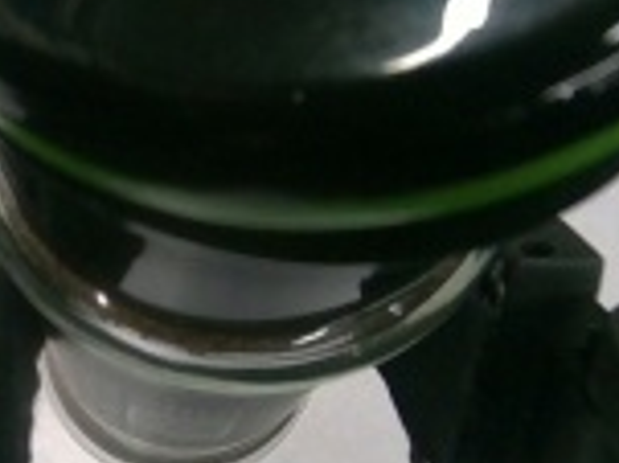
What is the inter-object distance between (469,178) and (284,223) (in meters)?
0.012

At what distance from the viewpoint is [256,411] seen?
108mm

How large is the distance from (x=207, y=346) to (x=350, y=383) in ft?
0.537

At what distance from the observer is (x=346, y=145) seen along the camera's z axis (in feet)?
0.179

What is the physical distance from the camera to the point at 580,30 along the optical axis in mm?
56

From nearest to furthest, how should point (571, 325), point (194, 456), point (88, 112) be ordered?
point (88, 112) < point (571, 325) < point (194, 456)

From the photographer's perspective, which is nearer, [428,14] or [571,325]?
[428,14]

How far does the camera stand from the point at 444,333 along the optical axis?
10.1 cm

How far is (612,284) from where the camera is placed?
274 millimetres

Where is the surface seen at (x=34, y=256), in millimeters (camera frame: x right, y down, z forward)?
(-26, 2, 83)

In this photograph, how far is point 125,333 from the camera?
8.3 centimetres

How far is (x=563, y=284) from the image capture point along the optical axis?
9.4 cm

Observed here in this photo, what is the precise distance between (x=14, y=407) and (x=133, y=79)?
47 millimetres

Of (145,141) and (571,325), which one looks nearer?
(145,141)

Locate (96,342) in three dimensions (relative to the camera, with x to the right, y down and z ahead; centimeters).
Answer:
(-2.1, 1.1, 8.4)

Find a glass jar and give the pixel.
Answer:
(198, 374)

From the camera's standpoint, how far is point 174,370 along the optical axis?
0.085 meters
